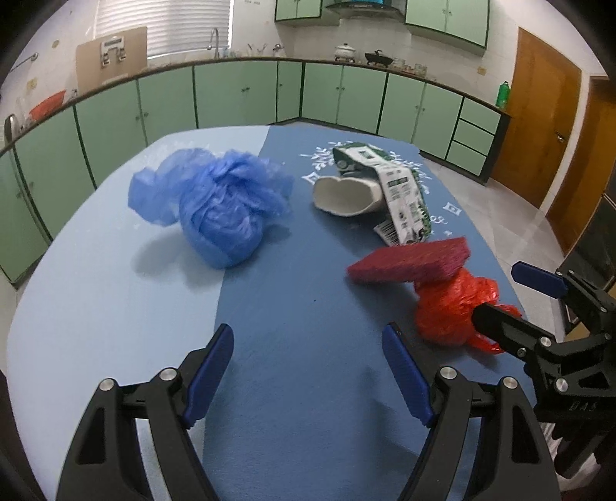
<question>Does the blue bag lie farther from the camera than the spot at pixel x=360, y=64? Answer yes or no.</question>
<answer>no</answer>
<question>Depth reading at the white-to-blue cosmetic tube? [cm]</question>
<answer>can't see any white-to-blue cosmetic tube</answer>
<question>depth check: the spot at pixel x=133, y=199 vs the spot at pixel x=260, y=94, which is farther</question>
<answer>spot at pixel x=260, y=94</answer>
